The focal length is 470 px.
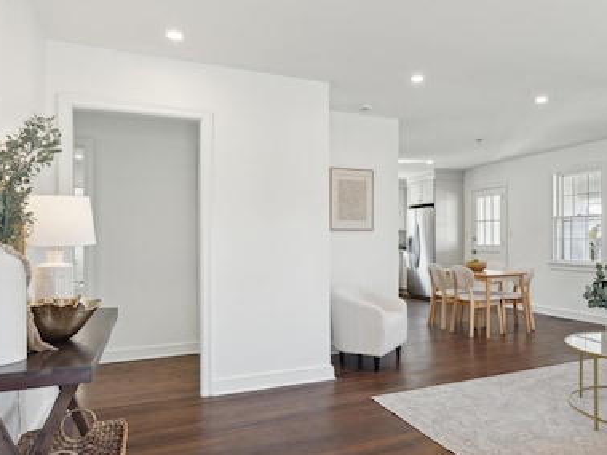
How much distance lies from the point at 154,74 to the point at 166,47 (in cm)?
28

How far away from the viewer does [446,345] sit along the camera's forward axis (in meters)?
5.16

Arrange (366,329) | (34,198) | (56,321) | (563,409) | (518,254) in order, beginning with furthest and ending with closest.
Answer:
(518,254) > (366,329) > (563,409) > (34,198) > (56,321)

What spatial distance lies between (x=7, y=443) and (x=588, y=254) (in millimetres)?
7042

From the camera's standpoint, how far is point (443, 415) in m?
3.13

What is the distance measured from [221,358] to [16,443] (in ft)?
5.09

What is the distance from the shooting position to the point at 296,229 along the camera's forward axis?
407 centimetres

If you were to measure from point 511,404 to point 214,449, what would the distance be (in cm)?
207

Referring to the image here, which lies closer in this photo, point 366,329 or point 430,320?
point 366,329

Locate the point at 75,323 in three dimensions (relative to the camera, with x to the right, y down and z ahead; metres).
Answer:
(-0.82, 0.35, 1.85)

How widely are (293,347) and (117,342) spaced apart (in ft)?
6.60

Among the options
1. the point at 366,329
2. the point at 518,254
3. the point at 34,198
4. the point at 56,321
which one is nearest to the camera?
the point at 56,321

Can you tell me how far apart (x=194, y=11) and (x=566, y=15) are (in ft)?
7.53

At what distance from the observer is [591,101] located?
453cm

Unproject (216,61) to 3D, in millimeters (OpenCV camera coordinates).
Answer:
(-647, -1278, 3796)

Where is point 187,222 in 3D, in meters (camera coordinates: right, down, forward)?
(-1.19, -0.05, 5.22)

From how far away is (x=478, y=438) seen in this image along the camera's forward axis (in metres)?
2.76

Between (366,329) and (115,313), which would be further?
(366,329)

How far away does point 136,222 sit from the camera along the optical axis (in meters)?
5.07

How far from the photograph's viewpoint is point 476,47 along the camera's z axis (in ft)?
11.0

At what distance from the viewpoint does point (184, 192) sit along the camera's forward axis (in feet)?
17.0

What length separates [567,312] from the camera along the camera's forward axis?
6662mm
